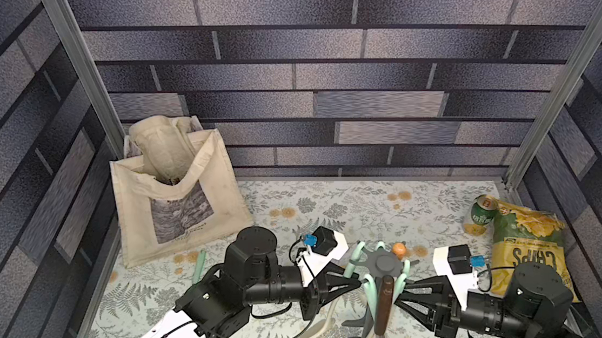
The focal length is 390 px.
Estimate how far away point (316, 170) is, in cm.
125.8
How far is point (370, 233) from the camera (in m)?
1.105
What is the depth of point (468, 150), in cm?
119.8
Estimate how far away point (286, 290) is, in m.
0.590
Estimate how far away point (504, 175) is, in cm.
127.1
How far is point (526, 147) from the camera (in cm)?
115.3
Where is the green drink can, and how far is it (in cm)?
(485, 206), 102.2 cm
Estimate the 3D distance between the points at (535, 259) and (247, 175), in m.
0.853
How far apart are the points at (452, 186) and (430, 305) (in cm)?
74.4
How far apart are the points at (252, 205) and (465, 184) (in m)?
0.663
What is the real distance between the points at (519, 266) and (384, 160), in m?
0.745
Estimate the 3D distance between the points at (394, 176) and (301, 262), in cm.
74.8
